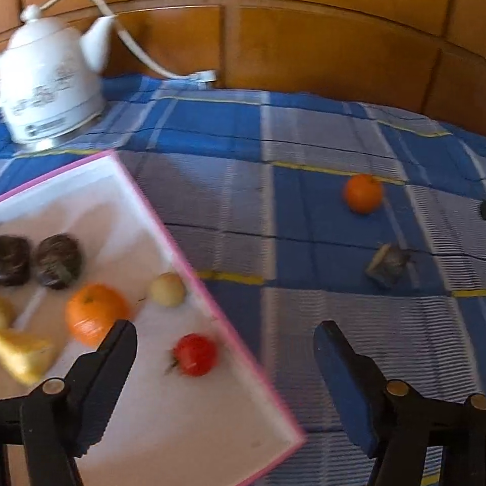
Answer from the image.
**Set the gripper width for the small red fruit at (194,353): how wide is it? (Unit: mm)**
26 millimetres

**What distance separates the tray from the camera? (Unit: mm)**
149 millimetres

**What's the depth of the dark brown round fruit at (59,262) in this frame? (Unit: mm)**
204 millimetres

